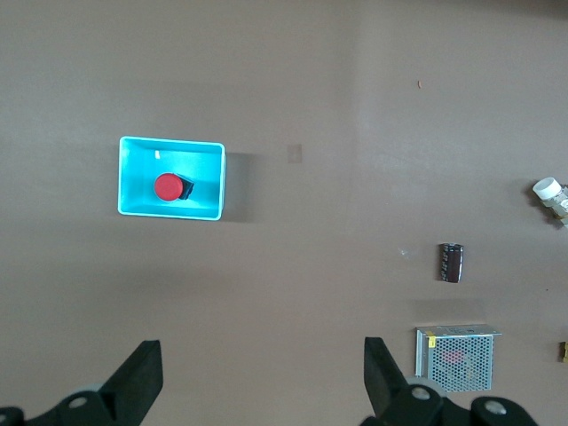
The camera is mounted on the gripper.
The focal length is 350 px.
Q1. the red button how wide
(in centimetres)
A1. 3.7 cm.

